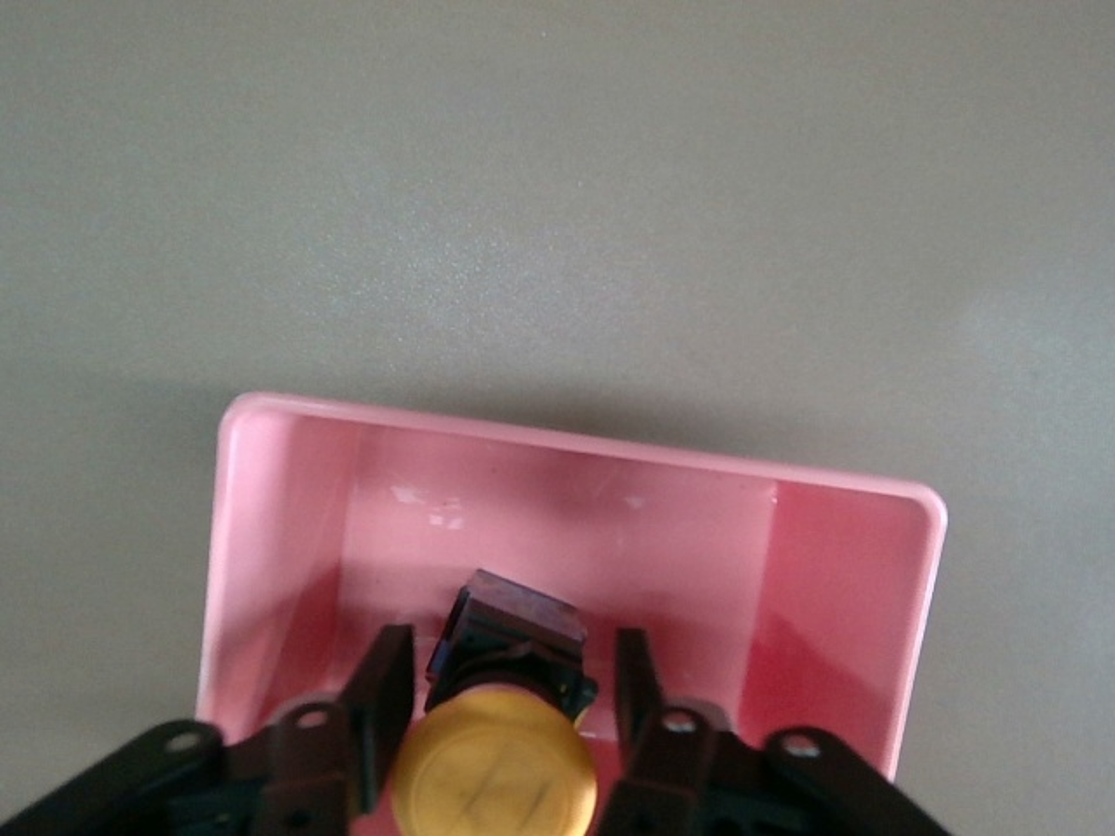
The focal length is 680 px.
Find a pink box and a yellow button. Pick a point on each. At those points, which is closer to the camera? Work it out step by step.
Pink box: pixel (776, 582), depth ≈ 19.8 cm
Yellow button: pixel (493, 765), depth ≈ 12.6 cm
Compare the depths: 12.6 < 19.8
Closer to the camera: yellow button
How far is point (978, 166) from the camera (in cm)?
19.8
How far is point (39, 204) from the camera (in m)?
0.187
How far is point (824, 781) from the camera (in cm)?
9.9
